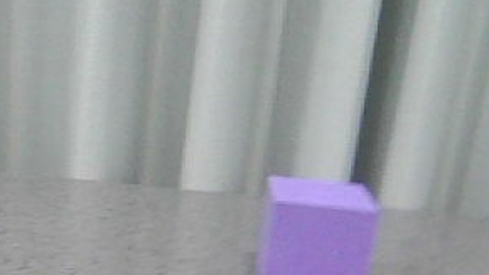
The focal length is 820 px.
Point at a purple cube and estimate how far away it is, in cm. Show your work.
Position in the image: (319, 238)
Endpoints: (264, 235), (373, 246)
Apparent size = sqrt((373 - 264)**2 + (246 - 235)**2) = 110 px
Real size ~ 6.4 cm
Depth = focal length * real size / apparent size = 820 * 6.4 / 110 = 47.7 cm
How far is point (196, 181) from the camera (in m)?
0.724
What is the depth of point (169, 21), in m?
0.719
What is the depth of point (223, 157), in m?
0.723
